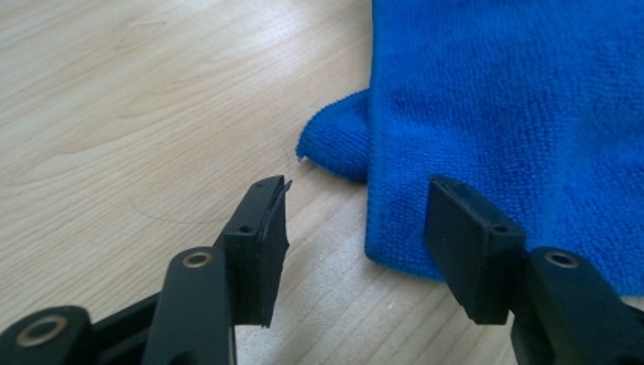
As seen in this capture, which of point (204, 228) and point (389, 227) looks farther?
point (204, 228)

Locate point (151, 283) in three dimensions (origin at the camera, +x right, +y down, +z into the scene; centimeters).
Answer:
(-6.4, 3.7, 12.2)

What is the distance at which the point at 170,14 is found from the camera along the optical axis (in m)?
0.20

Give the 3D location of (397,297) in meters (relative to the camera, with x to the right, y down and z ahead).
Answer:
(0.026, 0.040, 0.116)

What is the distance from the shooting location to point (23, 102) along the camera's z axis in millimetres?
171

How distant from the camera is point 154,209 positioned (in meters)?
0.14

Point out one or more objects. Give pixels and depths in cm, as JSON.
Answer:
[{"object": "cloth", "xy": [518, 114], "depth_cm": 12.0}]

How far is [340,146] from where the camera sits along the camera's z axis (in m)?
0.13

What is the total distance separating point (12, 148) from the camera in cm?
15.6

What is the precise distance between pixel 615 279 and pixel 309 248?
9.5 centimetres

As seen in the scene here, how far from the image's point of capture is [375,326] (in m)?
0.11

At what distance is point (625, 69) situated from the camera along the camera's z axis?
0.12m

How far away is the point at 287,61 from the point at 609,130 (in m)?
0.14

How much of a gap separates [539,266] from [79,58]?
236mm

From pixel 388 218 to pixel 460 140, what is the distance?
0.04 meters

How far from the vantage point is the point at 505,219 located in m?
0.07

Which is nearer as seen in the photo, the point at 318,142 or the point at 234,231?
the point at 234,231
